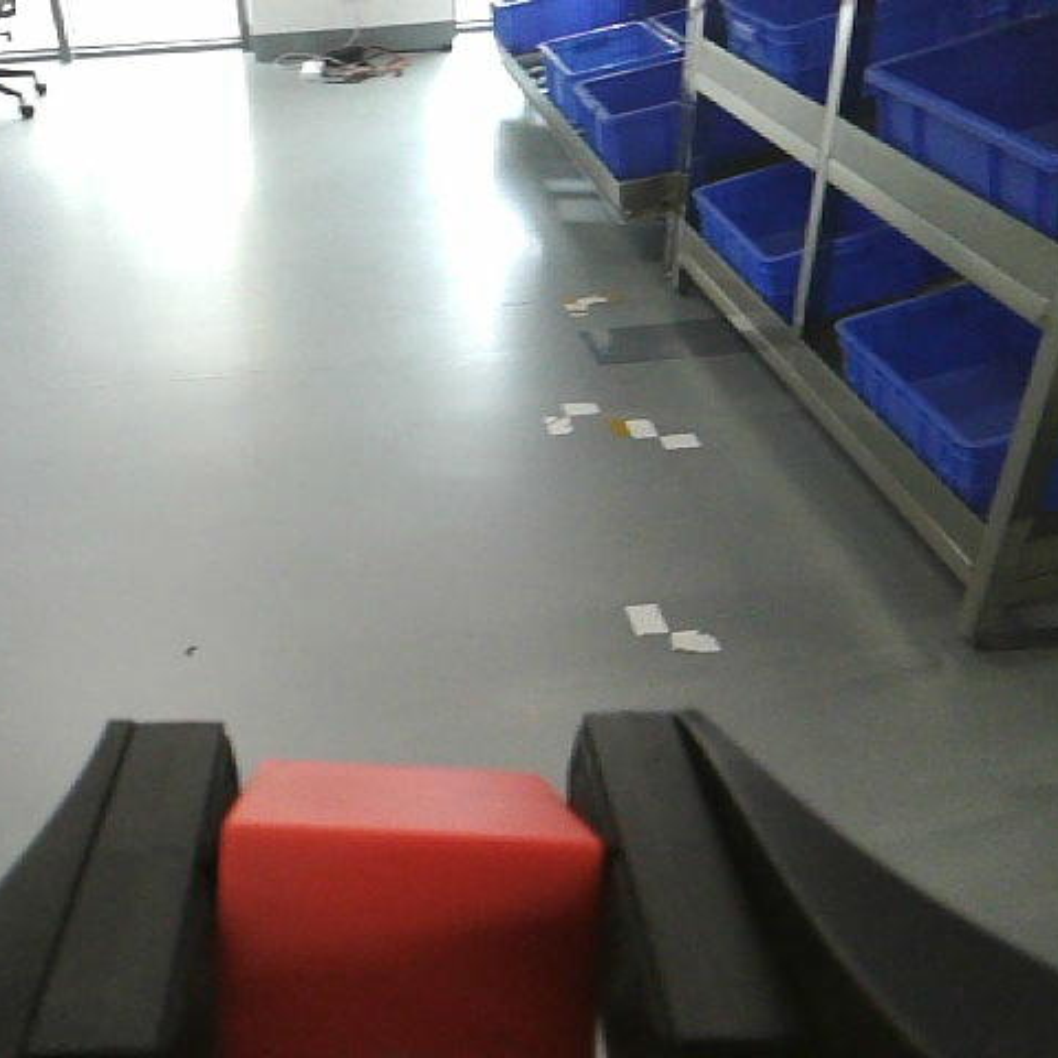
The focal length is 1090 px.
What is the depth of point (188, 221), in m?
3.153
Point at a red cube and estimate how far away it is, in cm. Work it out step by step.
Pixel: (406, 909)
Opposite edges: (219, 909), (596, 909)
Span in pixels = 596 - 219 = 377 px
Actual span ~ 3.3 cm
Distance = focal length * actual span / span in pixels = 1090 * 3.3 / 377 = 9.5 cm
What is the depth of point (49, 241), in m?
3.060
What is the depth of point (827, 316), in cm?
200.4
